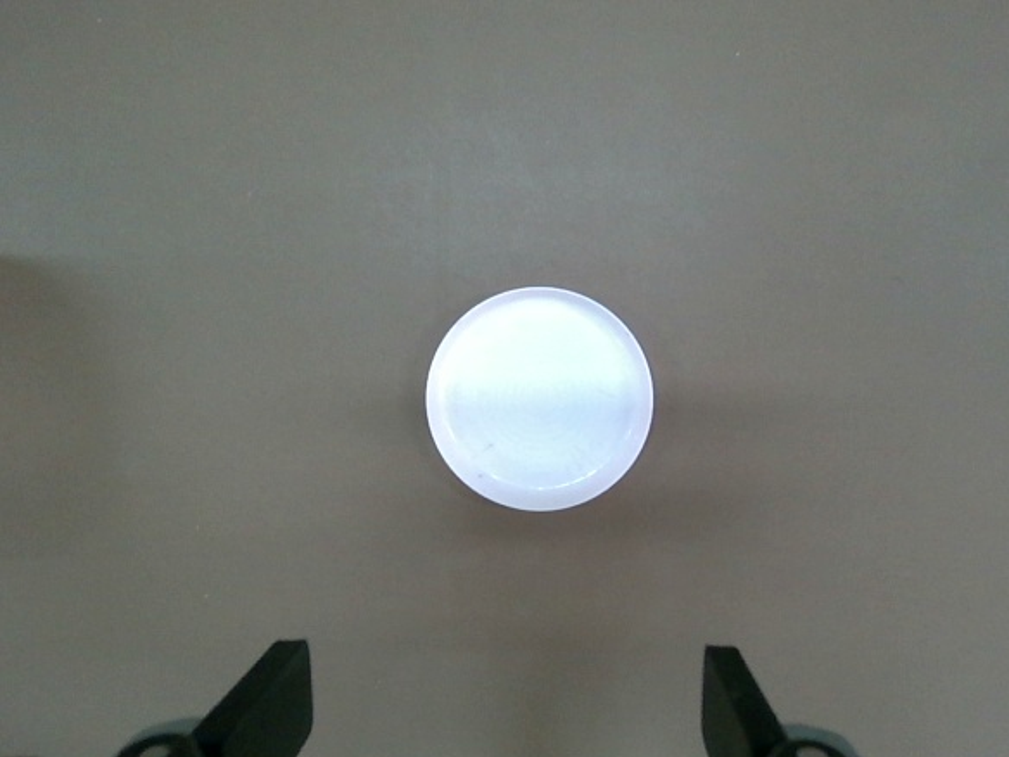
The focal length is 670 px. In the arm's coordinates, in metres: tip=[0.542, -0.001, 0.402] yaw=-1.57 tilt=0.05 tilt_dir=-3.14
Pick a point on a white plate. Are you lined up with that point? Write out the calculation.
White plate: pixel (539, 384)
Where the gripper would land: (539, 410)
Offset right in the picture ≈ 0.000 m
Offset up in the picture ≈ 0.022 m
Picture right, in the arm's axes = (cos(yaw), sin(yaw)) = (cos(-1.57), sin(-1.57)) = (0.001, -1.000)
Picture up, in the arm's axes = (-sin(yaw), cos(yaw)) = (1.000, 0.001)
Move = offset right × picture right + offset up × picture up = 0.000 × (0.001, -1.000) + 0.022 × (1.000, 0.001) = (0.022, 0.000) m
Goal = tip + move = (0.542, -0.001) + (0.022, 0.000) = (0.564, -0.001) m
Distance to move = √(0.022² + 0.000²) = 0.022 m
Lined up (within 0.02 m)? 0.022 ≥ 0.02, so no
